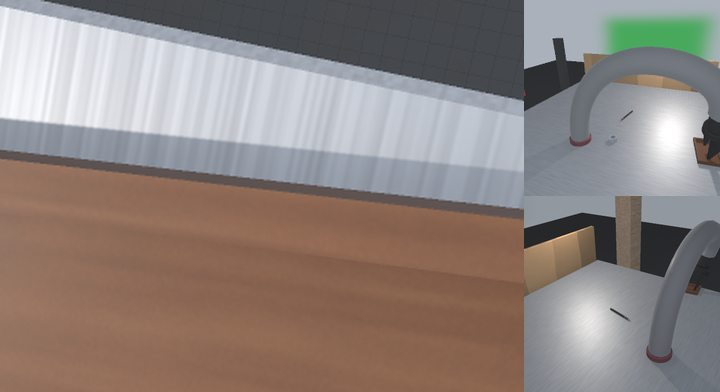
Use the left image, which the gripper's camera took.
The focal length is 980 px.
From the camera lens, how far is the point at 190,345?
5.31 inches

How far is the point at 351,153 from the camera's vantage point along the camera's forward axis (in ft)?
0.424

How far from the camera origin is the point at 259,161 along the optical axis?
13.3 centimetres

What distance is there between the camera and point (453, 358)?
12.4 centimetres

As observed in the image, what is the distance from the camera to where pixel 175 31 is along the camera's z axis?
0.137 metres
